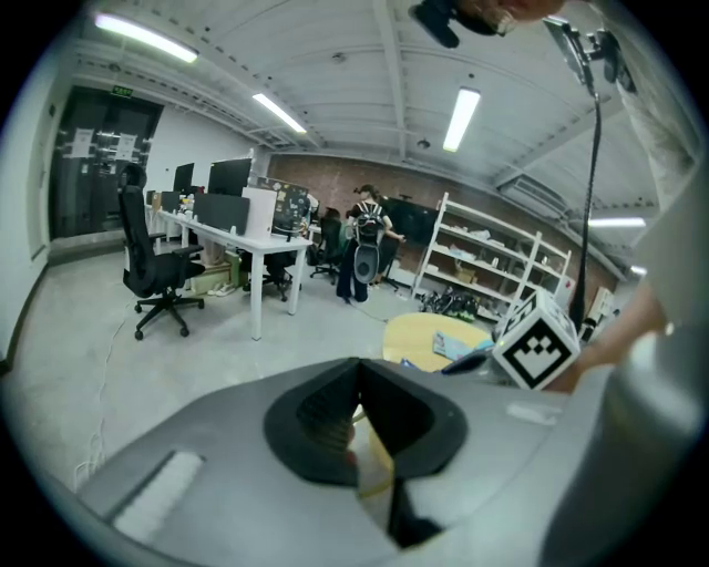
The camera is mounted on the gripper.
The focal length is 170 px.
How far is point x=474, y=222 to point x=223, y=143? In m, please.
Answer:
around 5.709 m
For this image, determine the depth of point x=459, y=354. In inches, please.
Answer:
around 17.0 in
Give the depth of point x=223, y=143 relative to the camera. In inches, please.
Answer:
around 98.8 in
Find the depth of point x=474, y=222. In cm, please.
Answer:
around 294.3 cm
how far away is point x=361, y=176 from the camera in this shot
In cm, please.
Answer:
around 343.8 cm
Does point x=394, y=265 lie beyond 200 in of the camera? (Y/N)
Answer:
N
